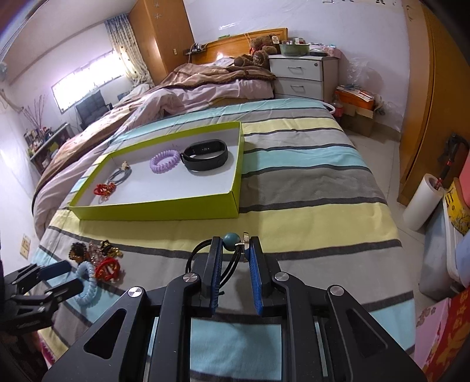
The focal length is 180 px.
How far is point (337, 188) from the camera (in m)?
0.167
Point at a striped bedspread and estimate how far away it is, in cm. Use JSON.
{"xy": [312, 200], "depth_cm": 16.5}
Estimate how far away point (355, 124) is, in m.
1.061
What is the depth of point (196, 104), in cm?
88.8
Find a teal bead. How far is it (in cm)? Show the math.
Position in the image: (231, 239)
Edge pixels: (225, 248), (235, 233)
Apparent span = √((235 - 225)² + (248 - 233)²) = 18 px
Physical span ≈ 1.3 cm
Distance = focal length · physical span / apparent span = 180 · 1.3 / 18 = 13.0 cm
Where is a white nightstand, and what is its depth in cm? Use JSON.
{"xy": [305, 76], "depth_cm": 90.3}
